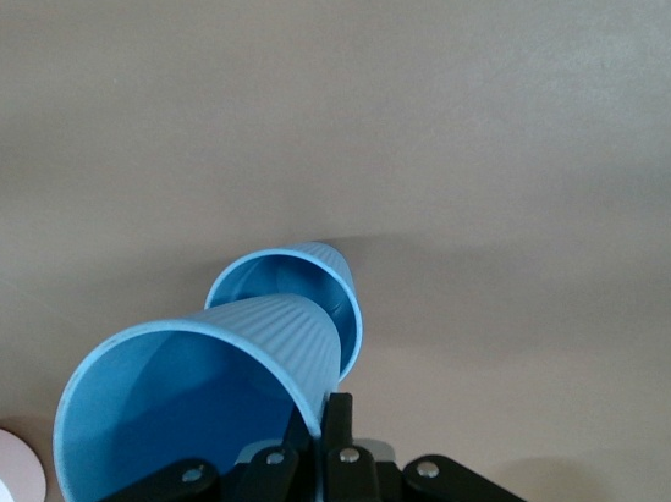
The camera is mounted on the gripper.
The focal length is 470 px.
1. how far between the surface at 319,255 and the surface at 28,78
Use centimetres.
approx 25.3 cm
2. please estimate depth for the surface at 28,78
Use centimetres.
About 34.8 cm.
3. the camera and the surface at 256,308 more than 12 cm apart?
yes
